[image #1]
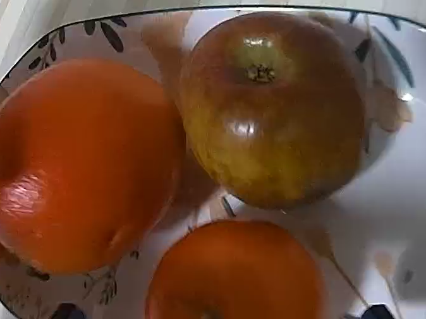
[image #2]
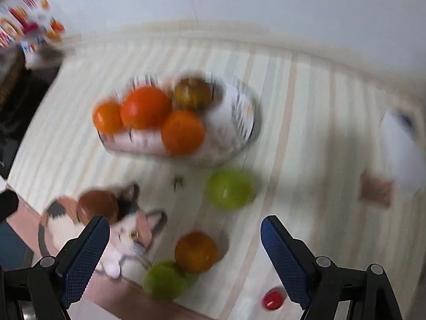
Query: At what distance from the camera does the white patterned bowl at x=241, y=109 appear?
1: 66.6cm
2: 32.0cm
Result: 2
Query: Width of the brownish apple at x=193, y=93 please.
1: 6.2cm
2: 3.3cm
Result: 1
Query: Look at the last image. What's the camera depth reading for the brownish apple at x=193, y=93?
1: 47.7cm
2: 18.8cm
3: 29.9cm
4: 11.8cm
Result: 3
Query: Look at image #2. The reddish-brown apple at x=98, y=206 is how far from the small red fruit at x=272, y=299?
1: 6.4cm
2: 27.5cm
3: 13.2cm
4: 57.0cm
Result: 2
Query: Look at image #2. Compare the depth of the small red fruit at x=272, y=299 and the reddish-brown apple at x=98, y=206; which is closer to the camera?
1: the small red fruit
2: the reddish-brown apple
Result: 1
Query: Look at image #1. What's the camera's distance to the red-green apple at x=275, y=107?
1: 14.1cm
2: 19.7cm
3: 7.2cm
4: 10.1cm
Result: 4
